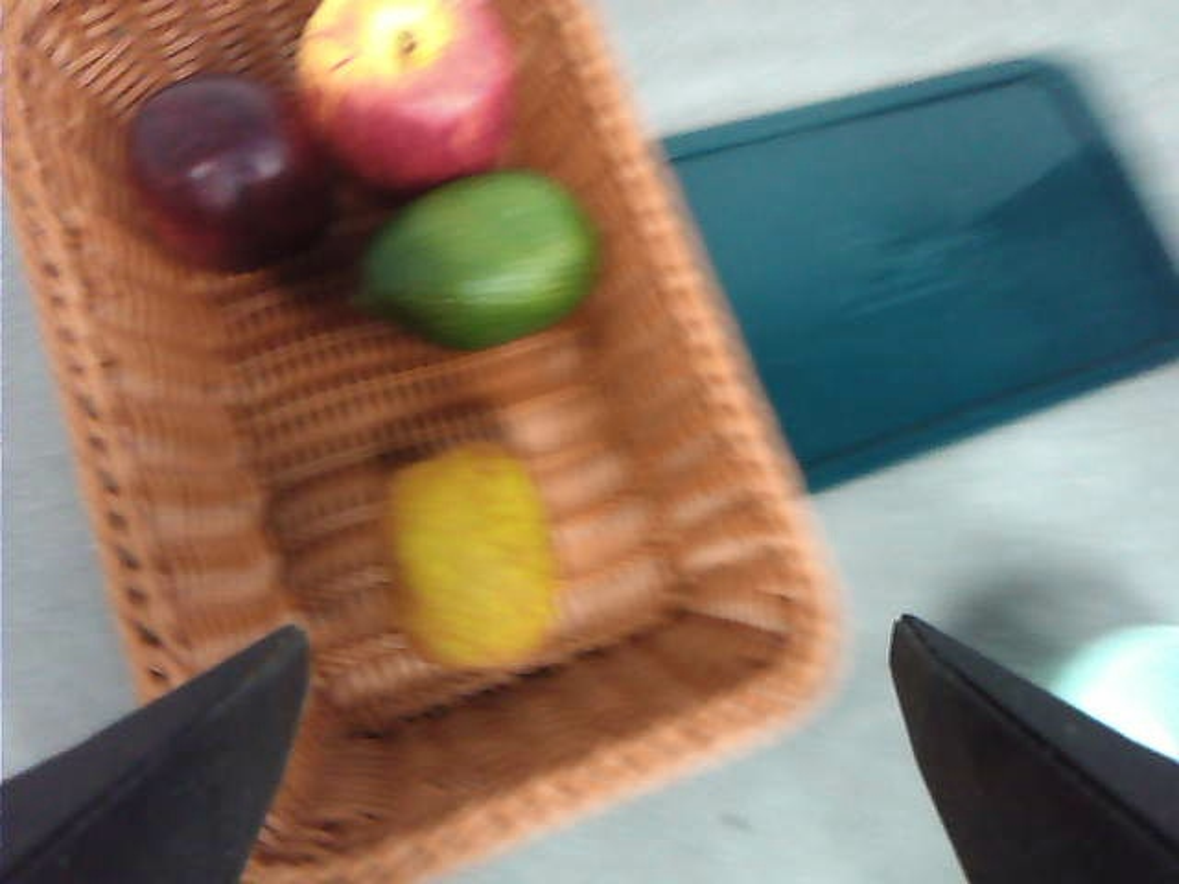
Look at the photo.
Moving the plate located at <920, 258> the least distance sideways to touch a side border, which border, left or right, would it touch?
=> right
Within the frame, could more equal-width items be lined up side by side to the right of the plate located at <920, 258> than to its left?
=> no
